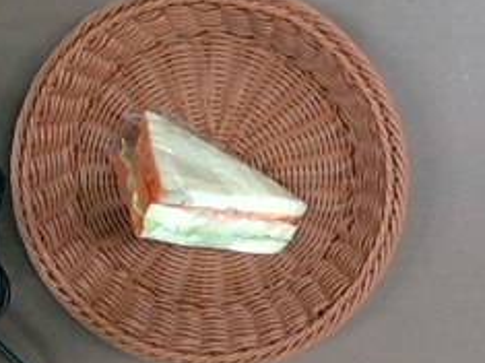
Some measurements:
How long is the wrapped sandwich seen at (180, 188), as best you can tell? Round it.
5 inches
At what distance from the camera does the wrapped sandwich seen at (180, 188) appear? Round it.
21 inches
